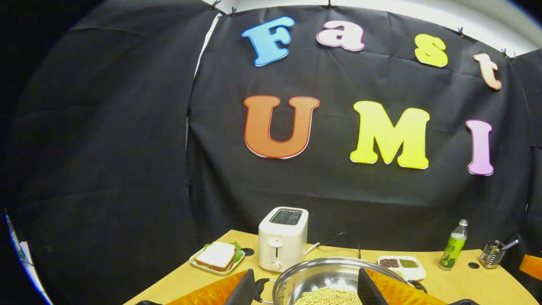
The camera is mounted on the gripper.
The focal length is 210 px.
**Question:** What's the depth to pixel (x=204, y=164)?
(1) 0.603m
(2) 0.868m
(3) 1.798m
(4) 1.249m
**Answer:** (2)

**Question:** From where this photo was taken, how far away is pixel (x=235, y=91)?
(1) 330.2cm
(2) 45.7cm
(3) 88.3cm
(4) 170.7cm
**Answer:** (3)

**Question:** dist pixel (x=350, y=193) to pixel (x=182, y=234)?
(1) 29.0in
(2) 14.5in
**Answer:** (1)

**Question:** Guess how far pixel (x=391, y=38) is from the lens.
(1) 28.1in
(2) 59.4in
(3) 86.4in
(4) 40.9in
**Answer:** (1)

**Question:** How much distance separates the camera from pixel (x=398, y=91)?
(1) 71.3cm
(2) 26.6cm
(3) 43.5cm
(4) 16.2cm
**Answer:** (1)

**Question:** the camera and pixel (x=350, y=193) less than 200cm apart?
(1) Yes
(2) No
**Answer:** (1)

